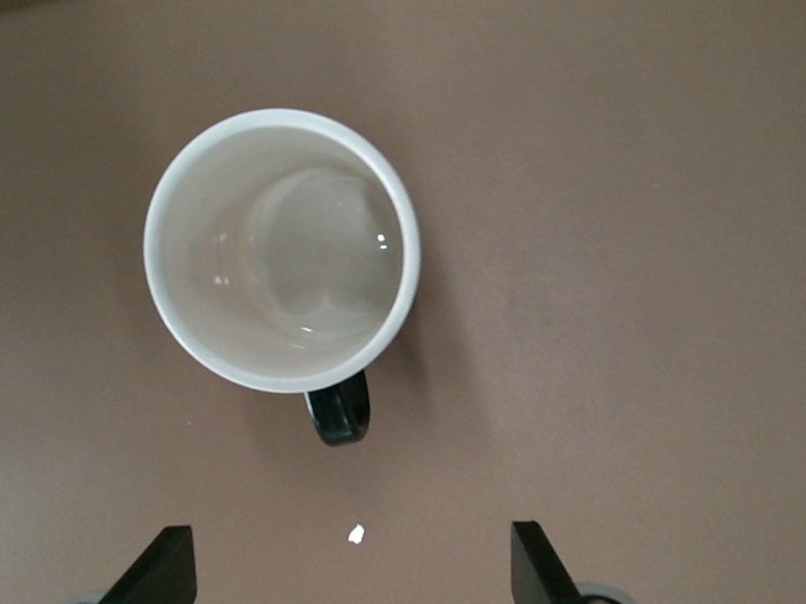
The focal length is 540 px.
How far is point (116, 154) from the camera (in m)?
0.266
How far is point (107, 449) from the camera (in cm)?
28.8
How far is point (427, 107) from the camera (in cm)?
25.6
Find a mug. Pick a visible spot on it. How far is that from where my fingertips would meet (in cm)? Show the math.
Where the fingertips would meet: pixel (354, 531), depth ≈ 16.4 cm
Mug: pixel (282, 242), depth ≈ 26.9 cm
Ahead = object depth - fingertip depth = 26.9 - 16.4 = 10.5 cm
Right of the fingertips ≈ -4.3 cm
Down from the fingertips ≈ -10.6 cm
Distance = √(ahead² + right² + down²) = √(10.5² + (-4.3)² + (-10.6)²) = 15.5 cm
